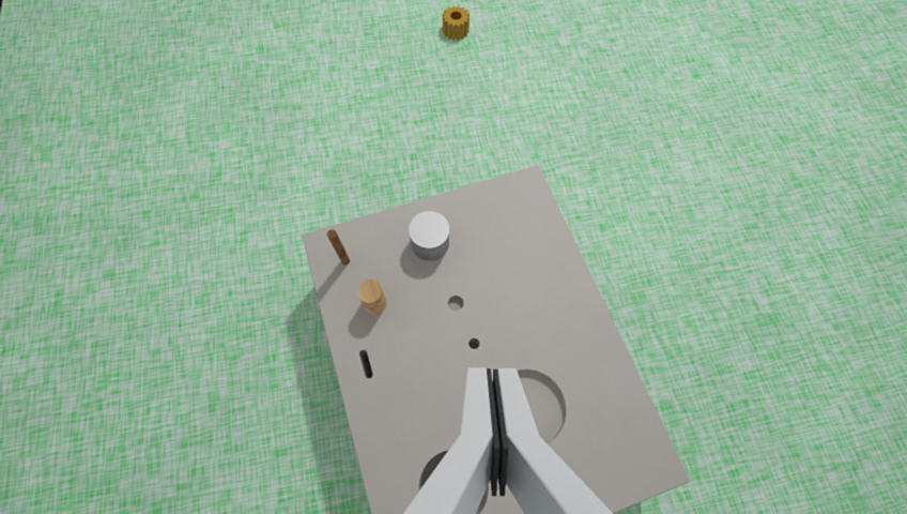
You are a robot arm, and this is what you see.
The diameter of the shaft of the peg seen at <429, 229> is 0.024 meters.
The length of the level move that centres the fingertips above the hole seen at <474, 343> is 0.046 meters.
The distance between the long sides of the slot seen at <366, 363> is 0.005 meters.
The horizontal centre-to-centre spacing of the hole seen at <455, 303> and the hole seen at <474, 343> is 0.027 meters.
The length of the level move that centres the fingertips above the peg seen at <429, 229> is 0.111 meters.
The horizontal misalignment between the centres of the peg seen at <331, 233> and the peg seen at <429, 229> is 0.054 meters.
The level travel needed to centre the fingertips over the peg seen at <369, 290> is 0.089 meters.
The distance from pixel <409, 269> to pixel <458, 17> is 0.286 meters.
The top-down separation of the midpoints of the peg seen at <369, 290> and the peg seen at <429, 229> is 0.051 meters.
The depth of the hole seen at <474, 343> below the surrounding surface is 0.010 meters.
